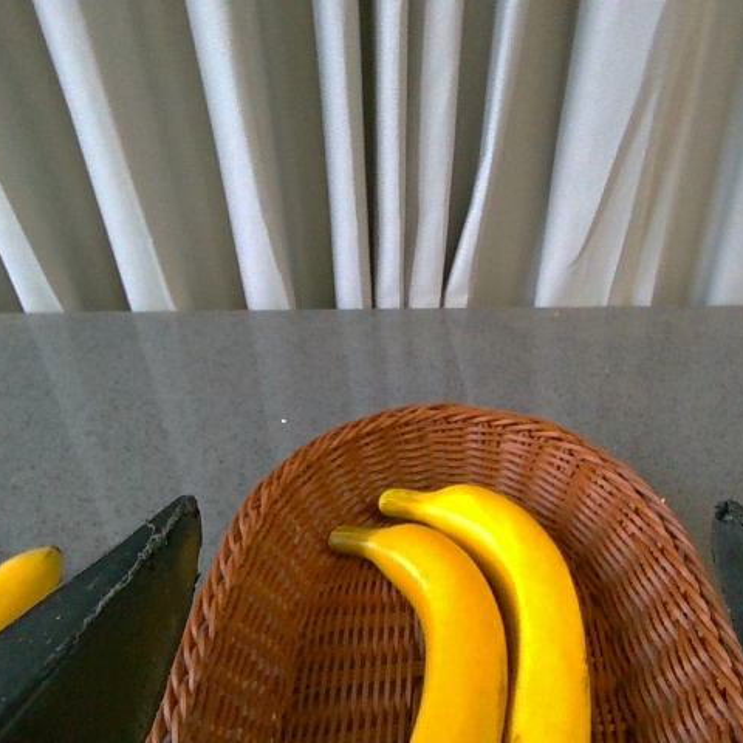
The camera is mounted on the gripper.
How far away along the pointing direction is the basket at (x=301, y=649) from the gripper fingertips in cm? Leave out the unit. 13.1
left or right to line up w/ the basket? left
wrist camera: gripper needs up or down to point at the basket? down
